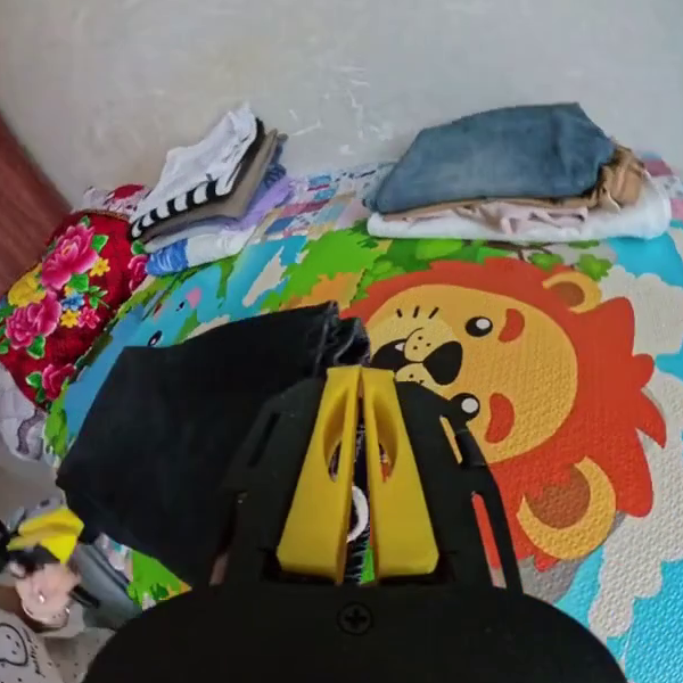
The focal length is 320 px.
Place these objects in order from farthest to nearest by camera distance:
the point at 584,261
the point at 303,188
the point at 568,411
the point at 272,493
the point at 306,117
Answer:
the point at 303,188 > the point at 306,117 > the point at 584,261 > the point at 568,411 > the point at 272,493

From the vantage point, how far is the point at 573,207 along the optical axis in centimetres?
31.0

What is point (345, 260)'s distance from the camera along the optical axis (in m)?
0.508

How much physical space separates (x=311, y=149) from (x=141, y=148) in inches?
25.12

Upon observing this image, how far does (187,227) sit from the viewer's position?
710mm

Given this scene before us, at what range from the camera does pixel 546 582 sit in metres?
0.151

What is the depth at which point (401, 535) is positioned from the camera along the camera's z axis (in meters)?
0.059

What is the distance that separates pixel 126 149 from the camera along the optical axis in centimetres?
89.3

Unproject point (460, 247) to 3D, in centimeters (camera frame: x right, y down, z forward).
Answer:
(16.6, -13.5, 42.4)

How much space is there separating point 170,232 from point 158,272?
135 millimetres

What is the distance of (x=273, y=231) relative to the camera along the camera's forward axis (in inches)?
28.38

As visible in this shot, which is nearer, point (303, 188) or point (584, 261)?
point (584, 261)

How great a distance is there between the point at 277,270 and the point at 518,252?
405 mm

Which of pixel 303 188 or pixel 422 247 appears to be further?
pixel 303 188

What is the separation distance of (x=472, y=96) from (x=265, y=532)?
2.533 feet

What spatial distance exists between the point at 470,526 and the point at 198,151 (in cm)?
96.4

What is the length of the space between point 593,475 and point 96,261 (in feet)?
4.010

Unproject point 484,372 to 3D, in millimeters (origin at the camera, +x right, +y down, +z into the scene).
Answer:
(135, 28, 283)

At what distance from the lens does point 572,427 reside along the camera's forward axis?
213mm

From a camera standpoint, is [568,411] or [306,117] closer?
[568,411]

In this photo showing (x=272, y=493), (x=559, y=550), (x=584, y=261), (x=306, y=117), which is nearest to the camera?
(x=272, y=493)

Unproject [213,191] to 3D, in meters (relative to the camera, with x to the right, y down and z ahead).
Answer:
(-0.269, -0.317, 0.609)

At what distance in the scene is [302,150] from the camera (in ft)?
2.534
